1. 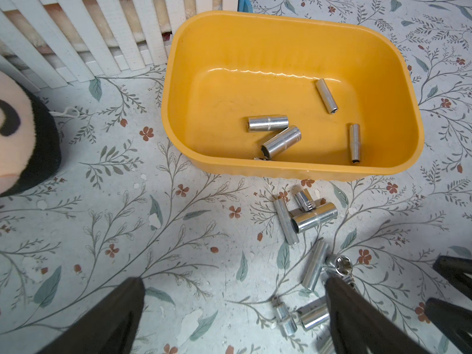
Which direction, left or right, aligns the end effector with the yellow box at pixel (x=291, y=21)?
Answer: Right.
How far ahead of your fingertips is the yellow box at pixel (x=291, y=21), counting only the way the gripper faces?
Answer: 20.1 centimetres.
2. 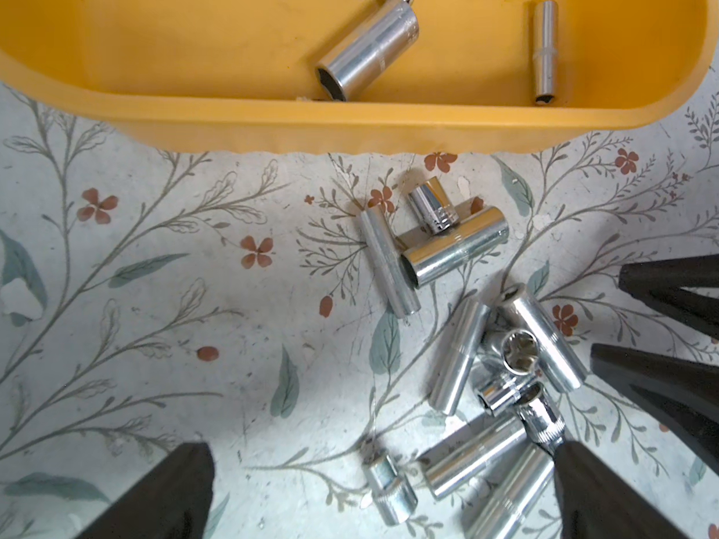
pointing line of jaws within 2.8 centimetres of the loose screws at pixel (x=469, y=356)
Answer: No.
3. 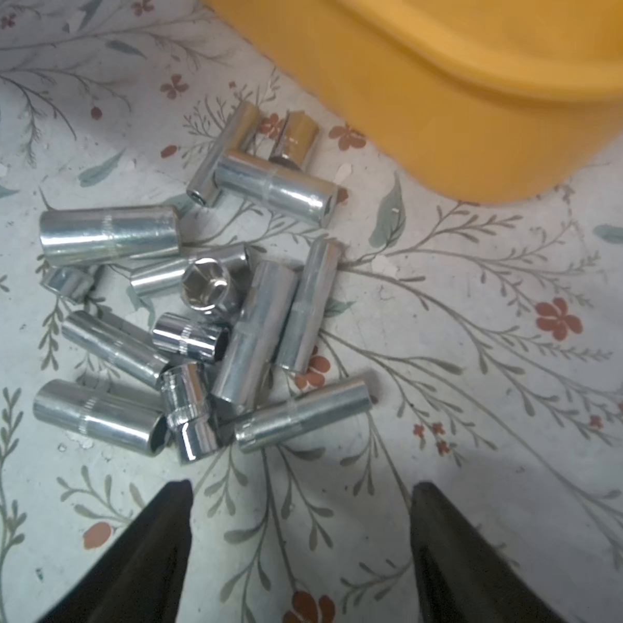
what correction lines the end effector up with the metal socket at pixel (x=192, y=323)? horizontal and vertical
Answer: Left: 4.1 centimetres; up: 2.4 centimetres.
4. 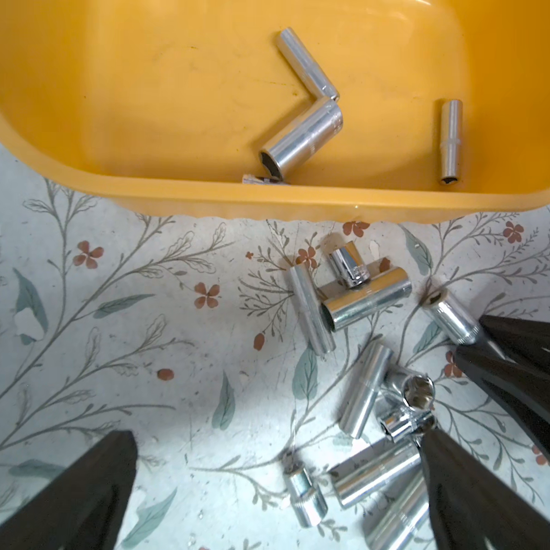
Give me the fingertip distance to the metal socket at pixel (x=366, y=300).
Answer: 8.8 centimetres.
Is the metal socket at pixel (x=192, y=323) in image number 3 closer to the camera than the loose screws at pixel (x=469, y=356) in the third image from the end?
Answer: Yes.
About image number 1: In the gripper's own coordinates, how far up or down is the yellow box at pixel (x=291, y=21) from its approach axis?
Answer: Up: 13.0 centimetres.
